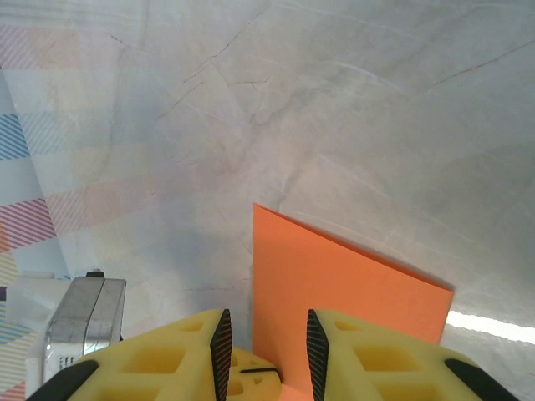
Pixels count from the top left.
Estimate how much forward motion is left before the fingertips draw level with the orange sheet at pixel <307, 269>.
Roughly 0.056m.

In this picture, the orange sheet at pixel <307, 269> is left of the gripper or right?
Right.

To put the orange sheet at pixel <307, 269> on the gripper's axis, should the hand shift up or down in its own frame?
Down.

